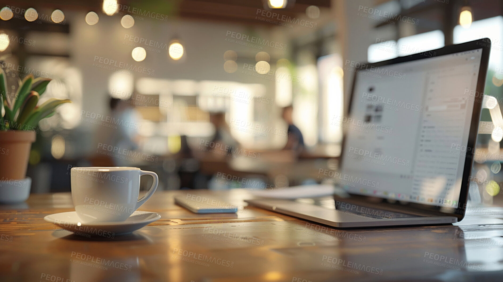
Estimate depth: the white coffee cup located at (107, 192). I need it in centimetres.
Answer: Approximately 69.9 centimetres.
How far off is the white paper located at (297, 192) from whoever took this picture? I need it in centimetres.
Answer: Somewhere near 105.8 centimetres.
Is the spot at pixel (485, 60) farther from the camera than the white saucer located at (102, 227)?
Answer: yes
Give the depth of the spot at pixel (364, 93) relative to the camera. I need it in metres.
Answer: 1.022 metres or so.
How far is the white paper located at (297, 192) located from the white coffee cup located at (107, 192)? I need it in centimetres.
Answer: Just about 43.6 centimetres.
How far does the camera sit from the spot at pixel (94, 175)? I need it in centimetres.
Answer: 69.4 centimetres from the camera.
